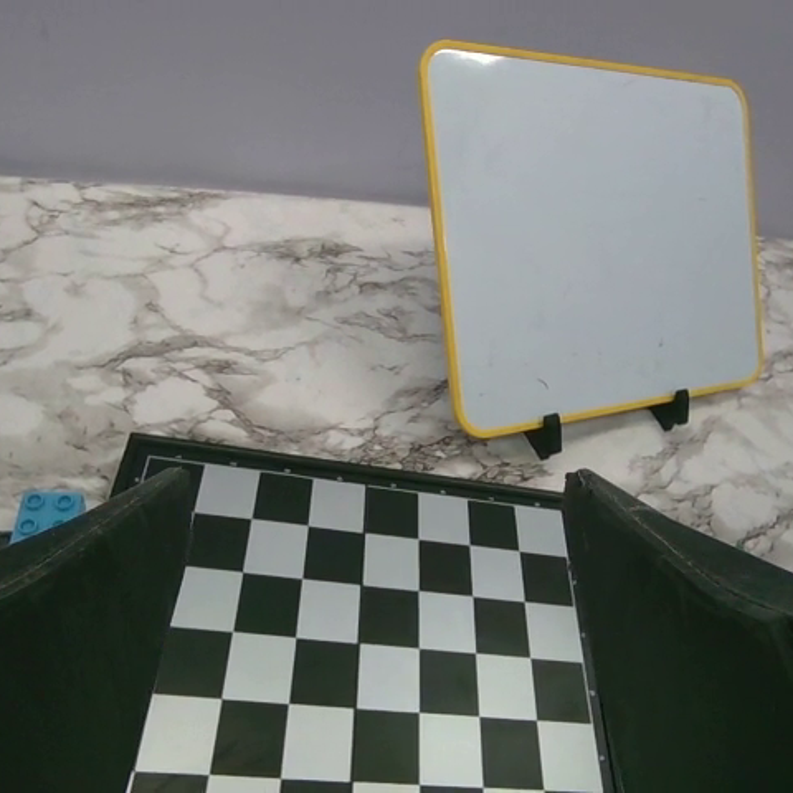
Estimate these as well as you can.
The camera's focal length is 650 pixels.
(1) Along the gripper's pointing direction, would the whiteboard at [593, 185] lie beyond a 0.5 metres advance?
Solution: no
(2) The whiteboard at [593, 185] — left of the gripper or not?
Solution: no
